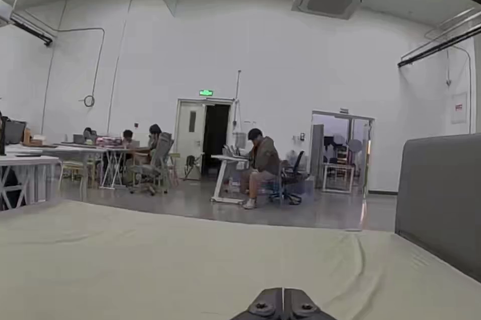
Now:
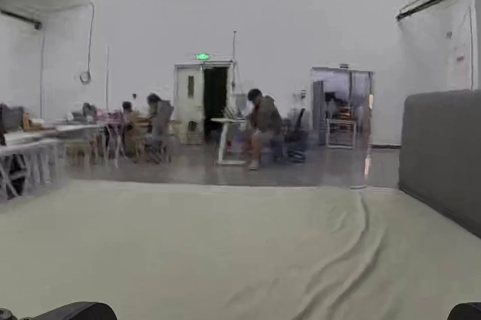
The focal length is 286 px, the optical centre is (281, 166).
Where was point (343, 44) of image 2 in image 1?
[344, 89]
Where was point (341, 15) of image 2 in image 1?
[343, 61]
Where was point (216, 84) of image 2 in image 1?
[217, 121]
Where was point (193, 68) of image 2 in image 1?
[196, 104]
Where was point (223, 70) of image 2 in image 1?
[225, 107]
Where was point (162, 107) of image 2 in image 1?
[162, 139]
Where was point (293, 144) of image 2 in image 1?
[290, 186]
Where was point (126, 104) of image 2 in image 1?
[127, 133]
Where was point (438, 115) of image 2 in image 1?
[437, 160]
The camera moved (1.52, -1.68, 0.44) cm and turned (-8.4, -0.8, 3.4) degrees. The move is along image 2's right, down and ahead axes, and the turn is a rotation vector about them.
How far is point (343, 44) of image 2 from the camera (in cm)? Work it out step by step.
Same point in image 1: (344, 89)
Lens distortion: too large to triangulate
Estimated depth: about 687.6 cm
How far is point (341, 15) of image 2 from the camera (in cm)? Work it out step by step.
Same point in image 1: (343, 61)
Lens distortion: too large to triangulate
Estimated depth: about 670.9 cm
